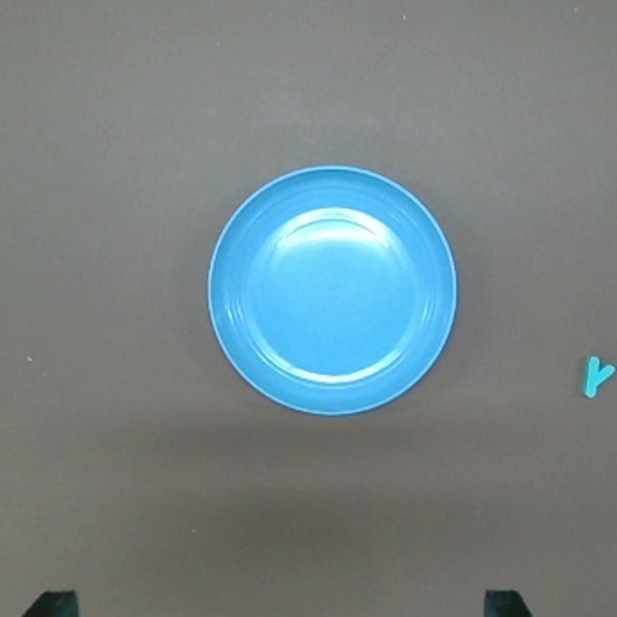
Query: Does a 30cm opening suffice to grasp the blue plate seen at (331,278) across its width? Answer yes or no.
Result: Yes.
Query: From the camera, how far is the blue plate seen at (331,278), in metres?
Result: ~0.560m.
